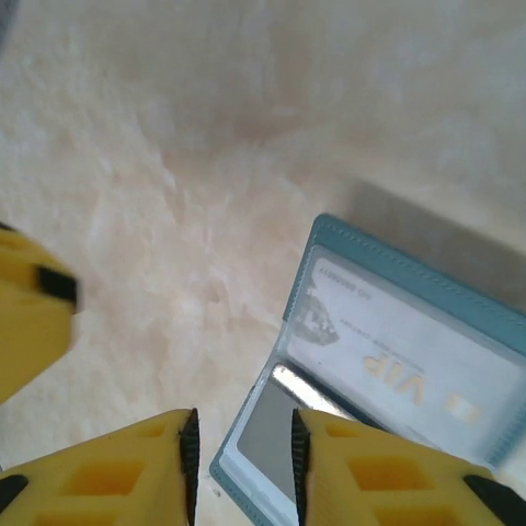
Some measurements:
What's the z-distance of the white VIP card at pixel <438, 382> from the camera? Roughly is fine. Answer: Approximately 16cm.
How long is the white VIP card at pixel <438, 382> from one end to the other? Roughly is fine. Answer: Approximately 9cm.
